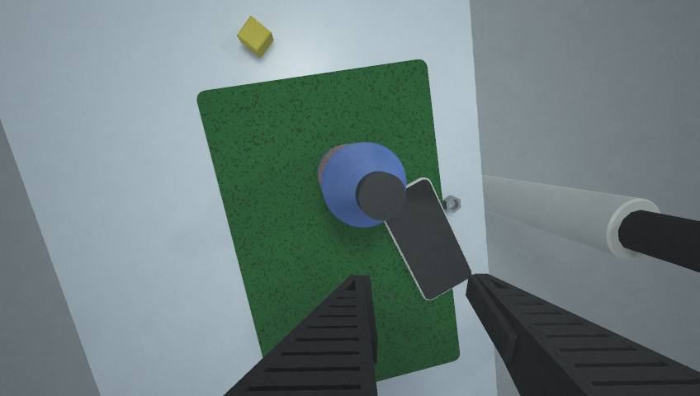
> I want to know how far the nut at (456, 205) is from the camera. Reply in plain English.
About 386 millimeters.
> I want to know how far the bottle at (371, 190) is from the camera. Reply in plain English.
About 179 millimeters.
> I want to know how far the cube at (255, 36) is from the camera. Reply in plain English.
About 303 millimeters.
